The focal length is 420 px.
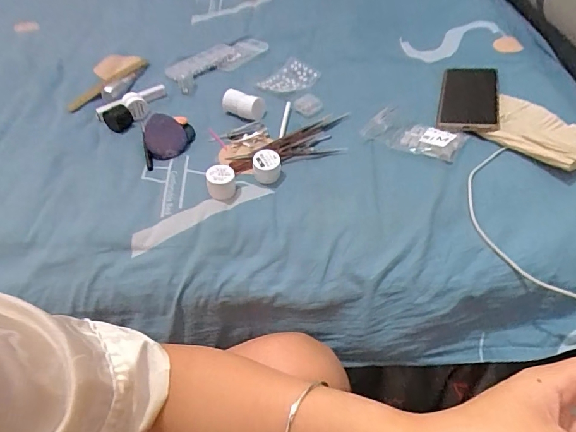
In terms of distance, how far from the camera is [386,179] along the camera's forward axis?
50.5cm

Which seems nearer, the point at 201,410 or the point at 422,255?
the point at 201,410

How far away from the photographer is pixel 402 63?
0.685 metres

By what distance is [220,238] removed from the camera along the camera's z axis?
1.578ft

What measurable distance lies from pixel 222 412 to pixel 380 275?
0.225 m

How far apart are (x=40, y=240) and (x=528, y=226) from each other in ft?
1.840

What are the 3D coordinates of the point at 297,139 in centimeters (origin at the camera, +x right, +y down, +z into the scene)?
(1.2, -10.3, 56.5)

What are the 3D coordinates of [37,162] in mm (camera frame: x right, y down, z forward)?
(-354, -76, 592)

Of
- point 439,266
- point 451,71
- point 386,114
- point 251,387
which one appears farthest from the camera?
point 451,71

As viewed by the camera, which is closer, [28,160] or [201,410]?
[201,410]

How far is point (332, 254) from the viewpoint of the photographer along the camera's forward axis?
0.468 m

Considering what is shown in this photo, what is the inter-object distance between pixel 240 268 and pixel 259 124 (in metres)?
0.231

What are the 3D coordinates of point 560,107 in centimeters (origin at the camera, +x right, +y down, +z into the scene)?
(39.7, -15.9, 61.0)

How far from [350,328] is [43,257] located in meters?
0.367

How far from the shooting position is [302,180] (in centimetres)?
52.7

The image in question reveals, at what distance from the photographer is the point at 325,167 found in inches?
21.11

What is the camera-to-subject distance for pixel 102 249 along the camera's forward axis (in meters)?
0.485

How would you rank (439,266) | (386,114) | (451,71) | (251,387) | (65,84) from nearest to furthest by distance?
(251,387) < (439,266) < (386,114) < (451,71) < (65,84)

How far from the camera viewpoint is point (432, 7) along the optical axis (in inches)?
32.50

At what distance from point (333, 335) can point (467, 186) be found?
0.230 m

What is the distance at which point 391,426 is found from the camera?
252 mm

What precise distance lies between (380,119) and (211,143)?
0.773ft
